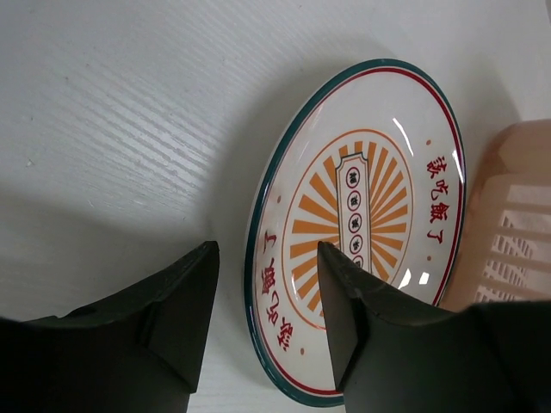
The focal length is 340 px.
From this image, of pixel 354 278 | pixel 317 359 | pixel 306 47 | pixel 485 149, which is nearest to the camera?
pixel 354 278

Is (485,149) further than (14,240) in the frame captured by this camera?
Yes

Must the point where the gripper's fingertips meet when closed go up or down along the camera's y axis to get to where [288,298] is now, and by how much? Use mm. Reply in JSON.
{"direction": "down", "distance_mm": 29}

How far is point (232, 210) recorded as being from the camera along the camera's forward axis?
0.500 feet

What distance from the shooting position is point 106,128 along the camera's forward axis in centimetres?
11.5

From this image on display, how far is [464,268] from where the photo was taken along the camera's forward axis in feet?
0.92

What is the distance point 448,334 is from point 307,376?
0.16 meters

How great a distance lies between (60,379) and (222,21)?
0.434 ft

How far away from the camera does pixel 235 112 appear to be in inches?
5.70

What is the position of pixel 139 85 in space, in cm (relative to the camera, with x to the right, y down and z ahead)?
(-4.9, -4.5, 11.9)

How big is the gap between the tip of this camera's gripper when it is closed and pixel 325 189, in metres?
0.05

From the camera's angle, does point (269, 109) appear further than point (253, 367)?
No

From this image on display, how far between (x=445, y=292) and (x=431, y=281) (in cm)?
3.9

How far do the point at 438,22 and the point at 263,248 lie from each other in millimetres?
205

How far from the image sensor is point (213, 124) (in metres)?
0.14

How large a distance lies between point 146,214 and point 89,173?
0.03m

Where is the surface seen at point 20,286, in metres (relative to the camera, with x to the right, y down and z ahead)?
(-0.083, 0.024, 0.107)

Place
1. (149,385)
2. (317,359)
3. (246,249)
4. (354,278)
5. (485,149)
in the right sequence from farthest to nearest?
(485,149), (317,359), (246,249), (354,278), (149,385)

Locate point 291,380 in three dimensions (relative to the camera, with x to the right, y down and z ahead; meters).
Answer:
(0.007, 0.085, 0.169)

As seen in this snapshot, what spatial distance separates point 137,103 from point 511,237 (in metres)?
0.28

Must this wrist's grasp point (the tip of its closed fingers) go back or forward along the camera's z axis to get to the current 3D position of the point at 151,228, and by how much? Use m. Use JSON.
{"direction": "back", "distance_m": 0.019}

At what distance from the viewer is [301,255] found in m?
0.18

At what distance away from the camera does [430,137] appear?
219 mm

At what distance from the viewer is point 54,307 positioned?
114 mm

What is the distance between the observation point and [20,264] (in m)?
0.11

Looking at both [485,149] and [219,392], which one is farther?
[485,149]

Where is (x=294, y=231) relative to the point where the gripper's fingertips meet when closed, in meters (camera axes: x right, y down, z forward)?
(0.014, -0.006, 0.022)
